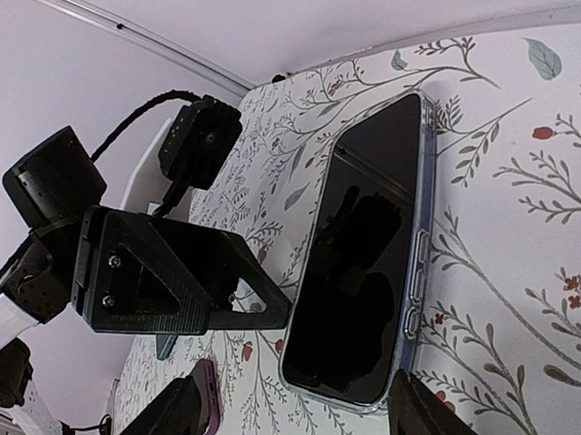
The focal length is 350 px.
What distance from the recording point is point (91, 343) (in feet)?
2.209

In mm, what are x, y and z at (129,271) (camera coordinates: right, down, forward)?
(-83, 28, 166)

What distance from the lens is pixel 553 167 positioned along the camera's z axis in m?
0.093

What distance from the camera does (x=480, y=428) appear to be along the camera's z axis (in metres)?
0.081

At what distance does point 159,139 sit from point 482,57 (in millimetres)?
185

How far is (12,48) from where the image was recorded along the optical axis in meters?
0.471

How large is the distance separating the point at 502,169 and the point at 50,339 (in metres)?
0.863

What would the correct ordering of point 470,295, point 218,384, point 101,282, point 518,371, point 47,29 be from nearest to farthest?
point 518,371 < point 470,295 < point 101,282 < point 218,384 < point 47,29

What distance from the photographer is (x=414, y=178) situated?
0.138m

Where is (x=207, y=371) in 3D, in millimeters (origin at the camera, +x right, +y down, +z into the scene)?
(-65, 121, 252)

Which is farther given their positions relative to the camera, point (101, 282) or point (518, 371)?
point (101, 282)

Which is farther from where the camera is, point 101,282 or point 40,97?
point 40,97

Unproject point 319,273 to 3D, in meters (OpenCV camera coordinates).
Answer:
(0.014, 0.027, 0.169)

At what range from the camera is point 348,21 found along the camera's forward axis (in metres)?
0.258

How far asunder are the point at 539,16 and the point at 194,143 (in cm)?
19.3

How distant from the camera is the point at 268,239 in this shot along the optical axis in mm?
265

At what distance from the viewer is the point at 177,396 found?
0.083 m

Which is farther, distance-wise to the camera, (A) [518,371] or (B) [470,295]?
(B) [470,295]

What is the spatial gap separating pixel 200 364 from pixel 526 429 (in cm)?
24.6

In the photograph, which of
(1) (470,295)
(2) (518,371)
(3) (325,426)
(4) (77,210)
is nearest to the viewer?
(2) (518,371)

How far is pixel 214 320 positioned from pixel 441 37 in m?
0.216

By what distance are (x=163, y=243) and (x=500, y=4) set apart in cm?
21.7

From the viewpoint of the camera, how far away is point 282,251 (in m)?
0.237
